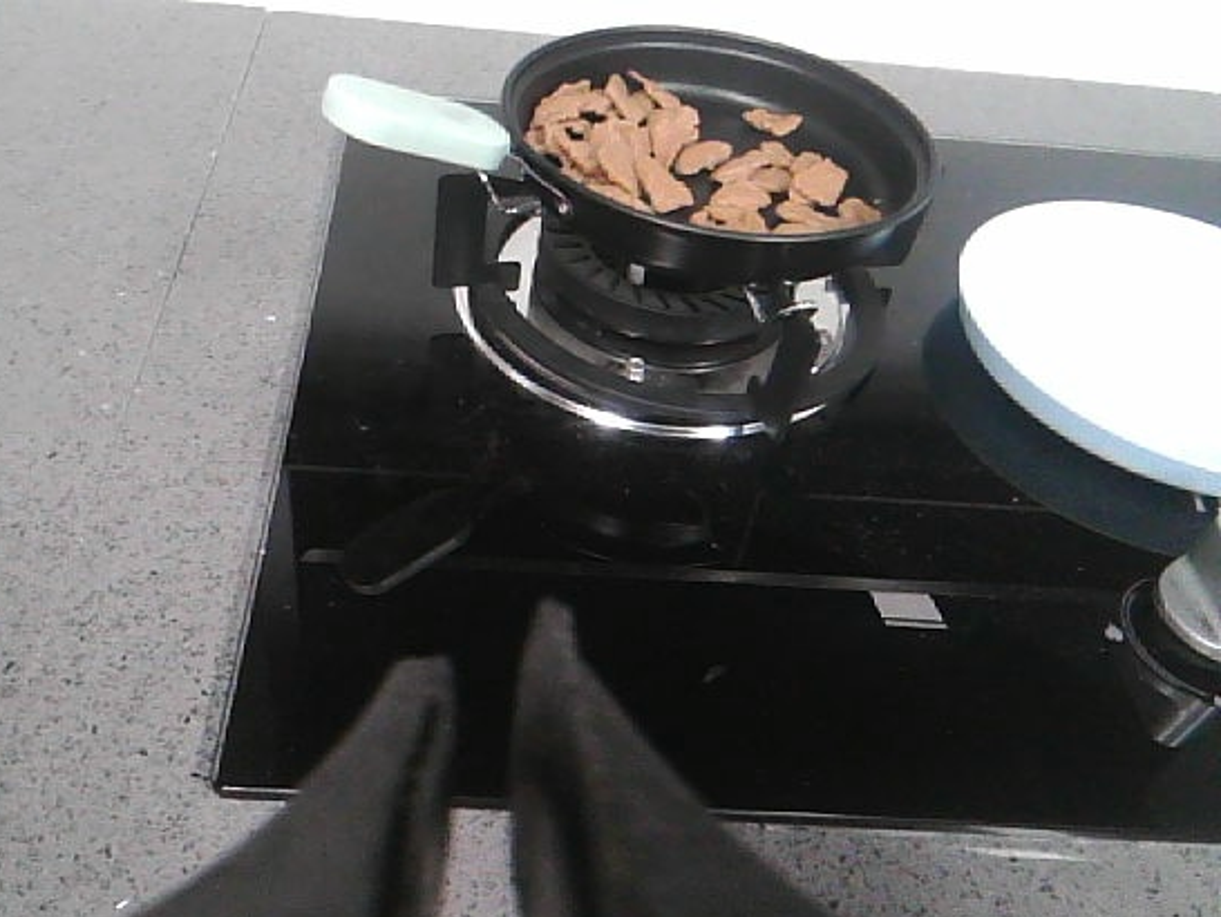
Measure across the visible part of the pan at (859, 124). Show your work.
Real size ≈ 21.0 cm
Edges: (324, 91), (929, 201)
Size in pixels = √((929 − 324)² + (201 − 91)²) = 615 px
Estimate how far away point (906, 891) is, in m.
0.30
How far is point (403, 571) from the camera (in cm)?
36.1
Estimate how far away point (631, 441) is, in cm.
41.3
